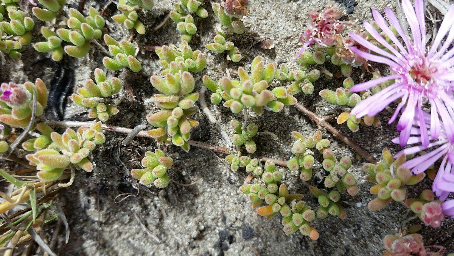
How long is the narrow petal seen at 375,101? Report lengths in cm.

1.6 centimetres

How long is the succulent plant seen at 250,90, as best you can tell? Report lengths in cm.

2.8 centimetres

will need to grip the green stem segment seen at 336,133, how wide is it
Report lengths in cm.

0.2 centimetres

which of the succulent plant seen at 250,90 and the green stem segment seen at 336,133 does the camera see from farther away

The green stem segment

From end to end, how long is the green stem segment seen at 336,133? Report lengths in cm.

3.6 centimetres

Distance of the succulent plant seen at 250,90 relative to the plant stem seen at 139,134? Report lengths in cm.

4.5 centimetres

What is the distance between the camera and the plant stem seen at 139,134? Report lengths in cm.

11.2 centimetres

